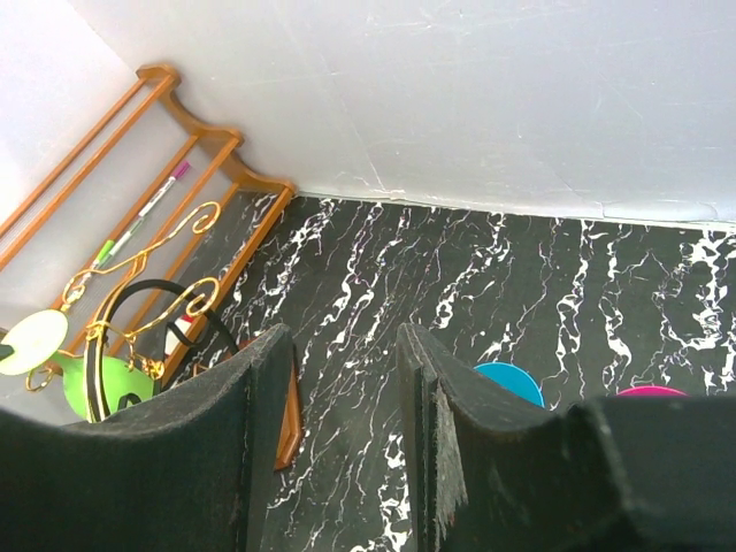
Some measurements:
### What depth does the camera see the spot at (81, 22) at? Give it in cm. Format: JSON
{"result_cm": 72.1}

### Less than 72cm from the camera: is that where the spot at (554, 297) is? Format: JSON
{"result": true}

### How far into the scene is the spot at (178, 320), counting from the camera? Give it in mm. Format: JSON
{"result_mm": 814}

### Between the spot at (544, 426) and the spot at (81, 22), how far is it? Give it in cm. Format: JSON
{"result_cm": 93.5}

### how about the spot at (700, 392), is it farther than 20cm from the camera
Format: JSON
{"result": true}

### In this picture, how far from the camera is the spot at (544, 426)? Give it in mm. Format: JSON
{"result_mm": 44}

